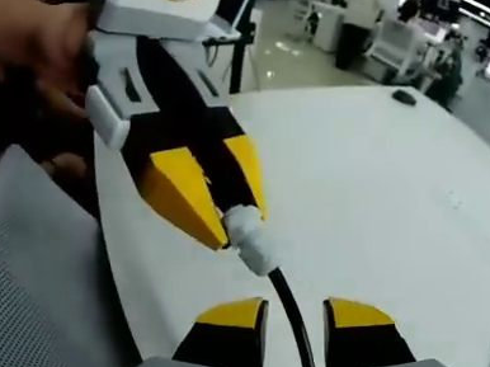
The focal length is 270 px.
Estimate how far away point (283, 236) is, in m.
0.35
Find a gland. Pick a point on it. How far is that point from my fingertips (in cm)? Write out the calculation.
Where the fingertips would meet: at (293, 292), depth ≈ 12.5 cm
Gland: at (250, 241), depth ≈ 11.0 cm
Forward = object depth - fingertip depth = 11.0 - 12.5 = -1.5 cm
Right of the fingertips ≈ -1.9 cm
Down from the fingertips ≈ -3.1 cm
Straight-line distance = sqrt(forward^2 + right^2 + down^2) = sqrt((-1.5)^2 + (-1.9)^2 + (-3.1)^2) = 3.9 cm
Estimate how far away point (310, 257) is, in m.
0.34
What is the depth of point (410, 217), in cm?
43.3
